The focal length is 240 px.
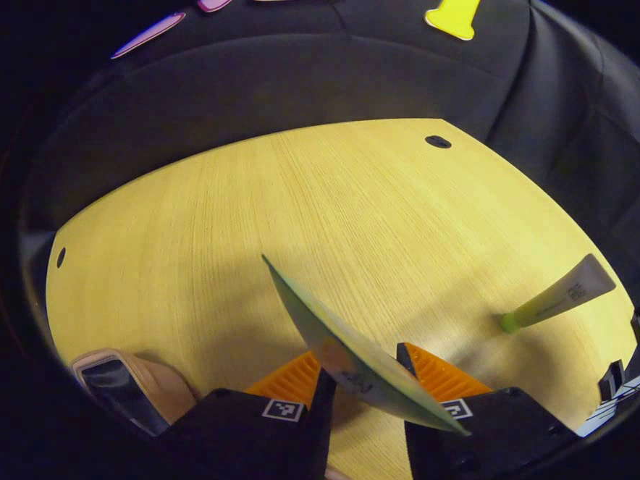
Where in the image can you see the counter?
[354, 215]

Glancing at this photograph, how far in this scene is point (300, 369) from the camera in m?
0.108

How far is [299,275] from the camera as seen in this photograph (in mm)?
218

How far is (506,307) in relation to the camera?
0.185 m

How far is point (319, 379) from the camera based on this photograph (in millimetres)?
98

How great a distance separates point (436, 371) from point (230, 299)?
18.4cm

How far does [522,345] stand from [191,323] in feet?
1.132

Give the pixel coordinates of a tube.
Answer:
[557,295]

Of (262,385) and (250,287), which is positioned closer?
(262,385)

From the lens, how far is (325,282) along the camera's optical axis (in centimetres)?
21.4

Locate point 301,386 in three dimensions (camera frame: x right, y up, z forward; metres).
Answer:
(-0.013, -0.080, 0.092)

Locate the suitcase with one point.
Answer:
(122, 386)

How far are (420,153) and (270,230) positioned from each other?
0.301 meters

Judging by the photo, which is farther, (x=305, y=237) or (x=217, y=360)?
(x=305, y=237)

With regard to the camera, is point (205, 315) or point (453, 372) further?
point (205, 315)

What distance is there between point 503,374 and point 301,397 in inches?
8.21

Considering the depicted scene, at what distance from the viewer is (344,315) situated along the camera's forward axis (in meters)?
0.193

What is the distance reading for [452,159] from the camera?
0.352 metres

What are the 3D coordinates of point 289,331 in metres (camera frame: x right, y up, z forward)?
(-0.030, -0.089, 0.186)

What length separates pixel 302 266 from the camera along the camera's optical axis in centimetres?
22.4
